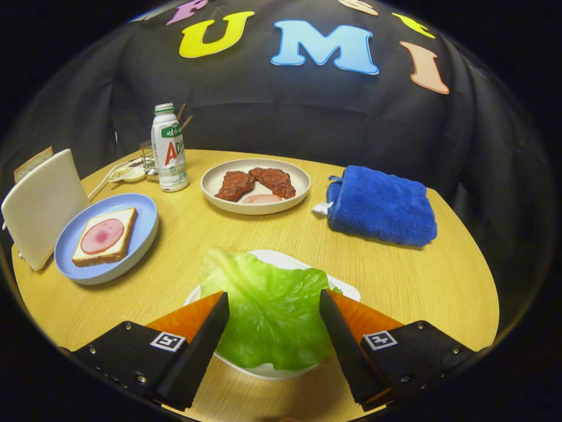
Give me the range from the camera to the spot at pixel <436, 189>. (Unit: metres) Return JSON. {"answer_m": 0.55}
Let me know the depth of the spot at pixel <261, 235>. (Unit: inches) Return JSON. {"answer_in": 11}
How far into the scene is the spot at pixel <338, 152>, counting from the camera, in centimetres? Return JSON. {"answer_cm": 58}
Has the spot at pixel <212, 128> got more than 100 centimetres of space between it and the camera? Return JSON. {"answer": false}
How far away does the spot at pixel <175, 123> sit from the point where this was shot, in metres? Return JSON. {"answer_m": 0.29}
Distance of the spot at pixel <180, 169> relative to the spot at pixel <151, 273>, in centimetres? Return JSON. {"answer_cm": 26}
